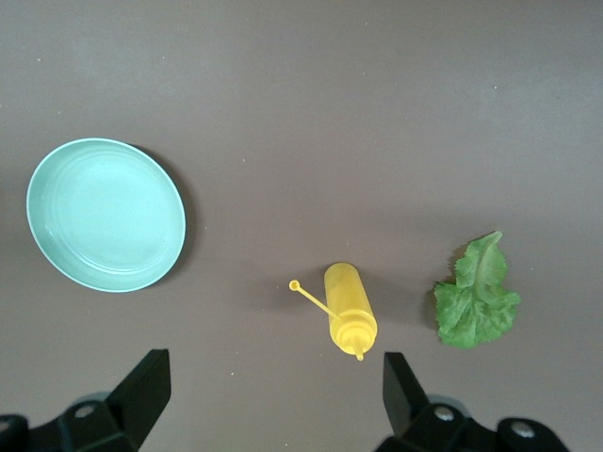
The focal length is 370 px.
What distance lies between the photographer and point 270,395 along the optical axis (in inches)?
21.70

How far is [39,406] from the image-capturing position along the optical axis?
559mm

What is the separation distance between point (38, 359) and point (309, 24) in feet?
1.976

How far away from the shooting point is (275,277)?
0.500 metres

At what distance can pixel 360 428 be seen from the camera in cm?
56.7

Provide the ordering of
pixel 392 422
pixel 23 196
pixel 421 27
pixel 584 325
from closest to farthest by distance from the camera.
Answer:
pixel 392 422 → pixel 421 27 → pixel 23 196 → pixel 584 325

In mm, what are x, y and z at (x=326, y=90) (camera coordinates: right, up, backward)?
(27, 164, -437)

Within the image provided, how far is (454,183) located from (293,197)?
207 mm

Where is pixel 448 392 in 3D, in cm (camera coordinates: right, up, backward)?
(22.0, -25.0, -54.8)

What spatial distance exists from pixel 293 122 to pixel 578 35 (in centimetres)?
34.5

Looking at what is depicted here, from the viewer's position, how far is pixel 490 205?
47.2cm

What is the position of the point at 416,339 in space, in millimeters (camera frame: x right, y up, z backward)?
(163, -162, -525)

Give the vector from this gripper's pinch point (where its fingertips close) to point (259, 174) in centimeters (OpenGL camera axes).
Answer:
(-4.5, 12.7, -30.1)

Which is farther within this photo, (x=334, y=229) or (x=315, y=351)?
(x=315, y=351)

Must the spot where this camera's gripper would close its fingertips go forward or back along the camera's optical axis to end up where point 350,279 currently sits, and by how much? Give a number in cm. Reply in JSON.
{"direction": "forward", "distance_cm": 27.5}

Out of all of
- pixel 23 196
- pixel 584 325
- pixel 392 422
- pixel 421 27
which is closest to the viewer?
pixel 392 422

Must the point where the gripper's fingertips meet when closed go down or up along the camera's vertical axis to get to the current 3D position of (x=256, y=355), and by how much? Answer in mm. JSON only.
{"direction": "down", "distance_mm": 128}

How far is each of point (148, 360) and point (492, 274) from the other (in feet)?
1.506

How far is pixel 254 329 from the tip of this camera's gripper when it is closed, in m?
0.372

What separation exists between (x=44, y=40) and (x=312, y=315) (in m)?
0.477

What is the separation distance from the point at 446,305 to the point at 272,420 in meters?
0.318

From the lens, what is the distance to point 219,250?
0.491m

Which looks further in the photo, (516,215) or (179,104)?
(516,215)

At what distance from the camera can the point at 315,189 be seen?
469mm

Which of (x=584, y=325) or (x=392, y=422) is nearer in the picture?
(x=392, y=422)

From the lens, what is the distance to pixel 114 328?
0.524 m

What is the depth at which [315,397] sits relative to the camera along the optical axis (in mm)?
552
